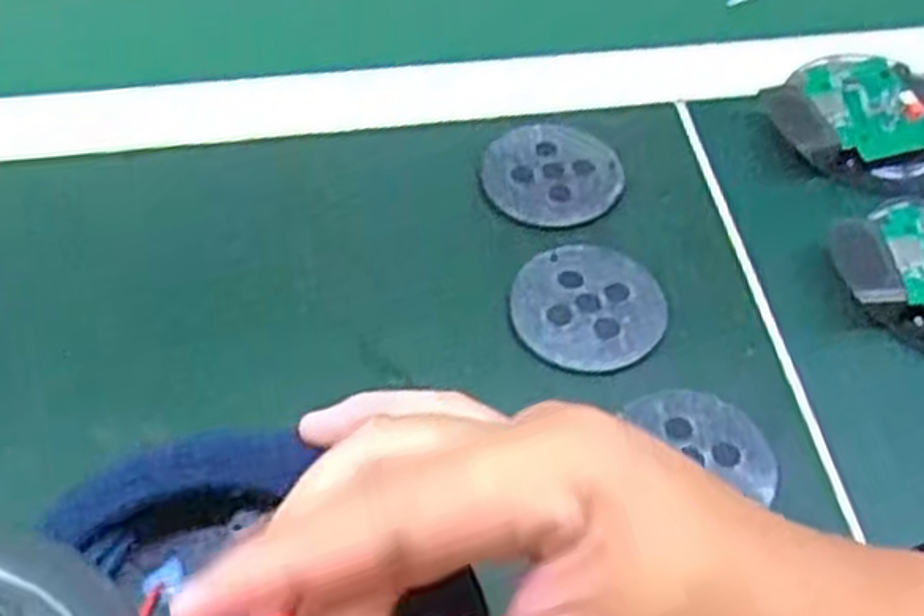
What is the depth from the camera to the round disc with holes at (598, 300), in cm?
43.4
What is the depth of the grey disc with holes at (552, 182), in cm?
47.8
